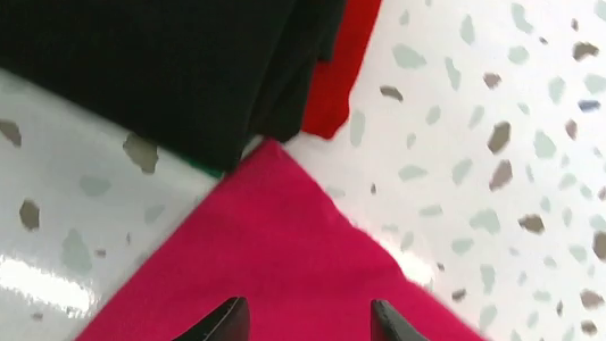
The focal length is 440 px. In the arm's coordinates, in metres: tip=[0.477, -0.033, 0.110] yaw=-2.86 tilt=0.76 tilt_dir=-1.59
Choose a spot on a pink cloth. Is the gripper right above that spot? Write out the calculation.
Pink cloth: at (268, 240)
Going straight down, the gripper lands at: (267, 261)
Offset right in the image ≈ 0.000 m
Offset up in the image ≈ 0.011 m
Image right, in the arm's axes = (cos(yaw), sin(yaw)) = (cos(-2.86), sin(-2.86)) = (-0.961, -0.278)
Image up, in the arm's axes = (-sin(yaw), cos(yaw)) = (0.278, -0.961)
Move = offset right × image right + offset up × image up = 0.000 × (-0.961, -0.278) + 0.011 × (0.278, -0.961) = (0.003, -0.011) m
Goal = tip + move = (0.477, -0.033) + (0.003, -0.011) = (0.480, -0.044) m
Length of the move = √(0.003² + (-0.011)²) = 0.011 m
Lined up (within 0.02 m)? 0.011 < 0.02, so yes
